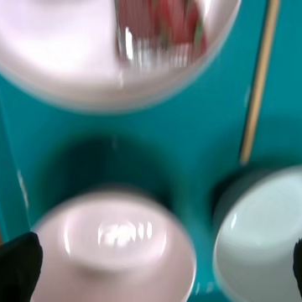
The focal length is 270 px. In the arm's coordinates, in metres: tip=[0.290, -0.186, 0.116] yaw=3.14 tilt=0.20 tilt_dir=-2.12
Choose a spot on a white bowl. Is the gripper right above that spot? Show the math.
White bowl: at (290, 222)
Going straight down, the gripper lands at: (151, 151)
Error right in the picture ≈ 0.120 m
Error up in the picture ≈ -0.067 m
Picture right, in the arm's axes = (cos(yaw), sin(yaw)) = (cos(3.14), sin(3.14)) = (-1.000, 0.002)
Picture up, in the arm's axes = (-sin(yaw), cos(yaw)) = (-0.002, -1.000)
Move = error right · picture right + error up · picture up = 0.120 · (-1.000, 0.002) + (-0.067) · (-0.002, -1.000) = (-0.120, 0.067) m
Goal = tip + move = (0.290, -0.186) + (-0.120, 0.067) = (0.170, -0.119) m
Length of the move = √((-0.120)² + 0.067²) = 0.137 m
Lined up (within 0.02 m)? 0.137 ≥ 0.02, so no
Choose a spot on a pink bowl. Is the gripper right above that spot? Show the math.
Pink bowl: at (110, 243)
Going straight down, the gripper lands at: (151, 151)
Error right in the picture ≈ -0.034 m
Error up in the picture ≈ -0.071 m
Picture right, in the arm's axes = (cos(yaw), sin(yaw)) = (cos(3.14), sin(3.14)) = (-1.000, 0.002)
Picture up, in the arm's axes = (-sin(yaw), cos(yaw)) = (-0.002, -1.000)
Move = error right · picture right + error up · picture up = -0.034 · (-1.000, 0.002) + (-0.071) · (-0.002, -1.000) = (0.034, 0.071) m
Goal = tip + move = (0.290, -0.186) + (0.034, 0.071) = (0.324, -0.115) m
Length of the move = √(0.034² + 0.071²) = 0.079 m
Lined up (within 0.02 m)? 0.079 ≥ 0.02, so no
